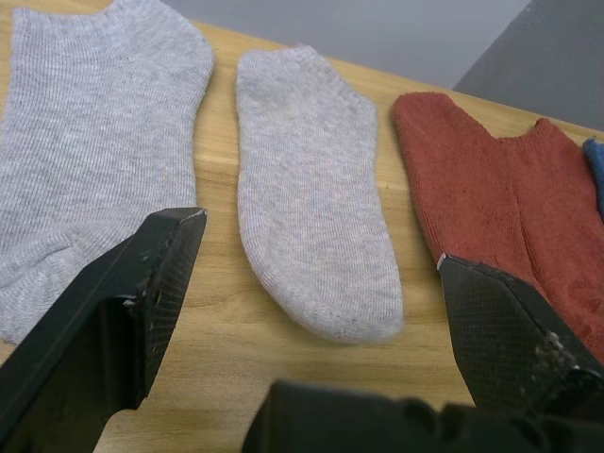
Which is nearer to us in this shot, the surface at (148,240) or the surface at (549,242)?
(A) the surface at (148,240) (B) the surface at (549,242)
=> (A)
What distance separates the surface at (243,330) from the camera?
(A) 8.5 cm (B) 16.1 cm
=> (B)
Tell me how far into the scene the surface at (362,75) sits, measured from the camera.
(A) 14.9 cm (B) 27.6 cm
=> (B)
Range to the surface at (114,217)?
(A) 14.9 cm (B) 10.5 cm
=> (A)
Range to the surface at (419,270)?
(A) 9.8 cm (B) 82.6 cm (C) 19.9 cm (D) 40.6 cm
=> (C)
